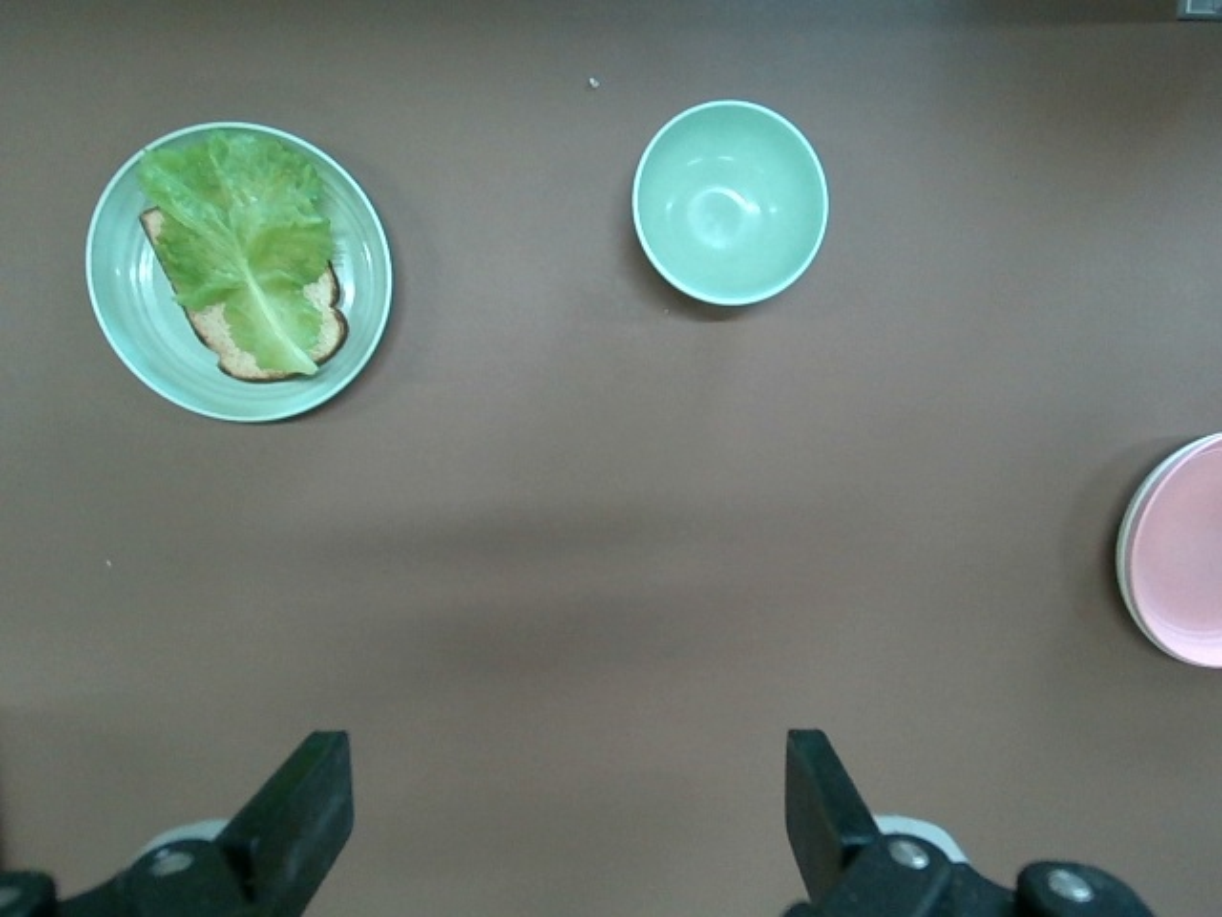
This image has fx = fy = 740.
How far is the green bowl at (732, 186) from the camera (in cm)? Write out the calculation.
True size: about 13.5 cm
Opposite edges: (730, 100), (730, 304)
Size in pixels = 304 - 100 = 204 px
Depth = focal length * true size / size in pixels = 740 * 13.5 / 204 = 49.0 cm
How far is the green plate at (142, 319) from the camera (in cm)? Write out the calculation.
True size: about 19.9 cm
Opposite edges: (86, 272), (390, 272)
Size in pixels = 390 - 86 = 304 px
Depth = focal length * true size / size in pixels = 740 * 19.9 / 304 = 48.4 cm
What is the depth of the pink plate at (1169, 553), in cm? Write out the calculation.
True size: about 15.9 cm
Opposite edges: (1169, 463), (1169, 654)
Size in pixels = 654 - 463 = 191 px
Depth = focal length * true size / size in pixels = 740 * 15.9 / 191 = 61.6 cm
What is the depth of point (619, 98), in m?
0.54
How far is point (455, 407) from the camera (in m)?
0.55
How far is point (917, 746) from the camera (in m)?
0.61
